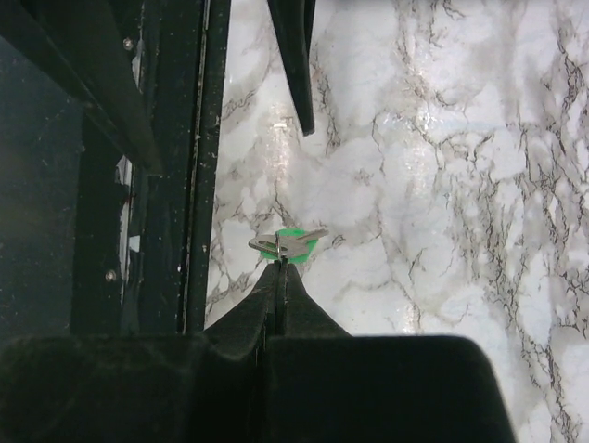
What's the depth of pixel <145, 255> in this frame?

36.9cm or so.

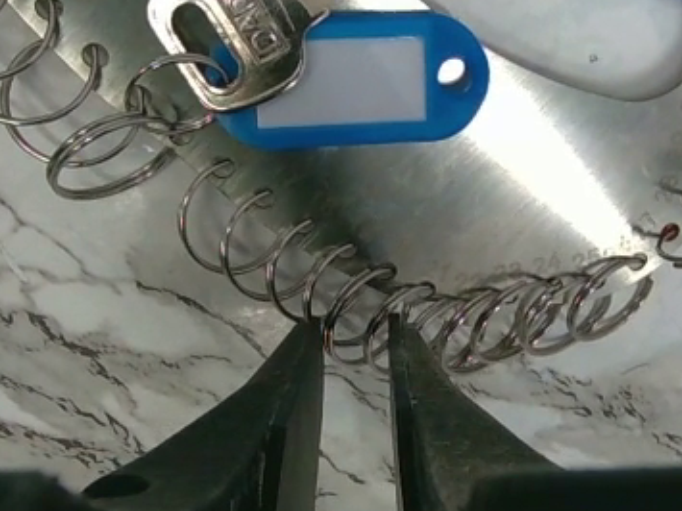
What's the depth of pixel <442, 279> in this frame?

16.1cm or so.

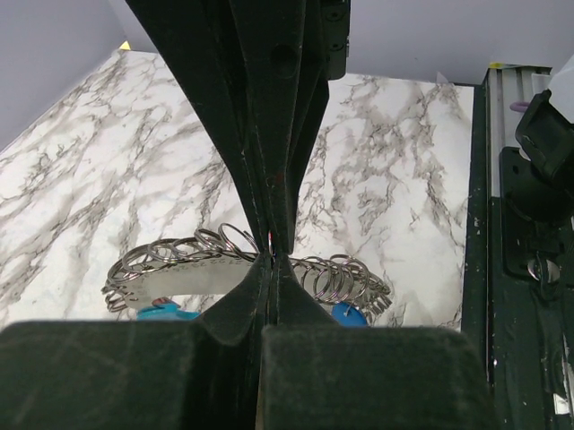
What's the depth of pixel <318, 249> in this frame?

41.0cm or so.

